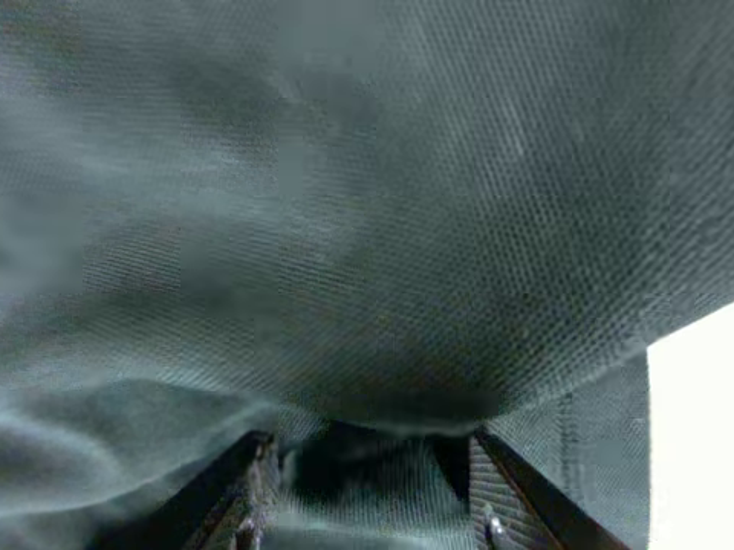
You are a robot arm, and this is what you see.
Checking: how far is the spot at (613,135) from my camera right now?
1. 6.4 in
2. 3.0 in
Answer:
2.
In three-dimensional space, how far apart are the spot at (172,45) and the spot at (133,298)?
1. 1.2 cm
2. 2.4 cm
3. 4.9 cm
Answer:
3.
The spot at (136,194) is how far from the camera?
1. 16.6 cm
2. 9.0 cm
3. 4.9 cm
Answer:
2.
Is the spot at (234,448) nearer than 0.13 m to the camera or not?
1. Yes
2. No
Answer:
1.
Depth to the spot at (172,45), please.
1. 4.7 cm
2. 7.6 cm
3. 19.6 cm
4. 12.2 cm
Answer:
2.
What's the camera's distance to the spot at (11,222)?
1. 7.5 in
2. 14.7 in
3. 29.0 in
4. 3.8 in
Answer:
4.
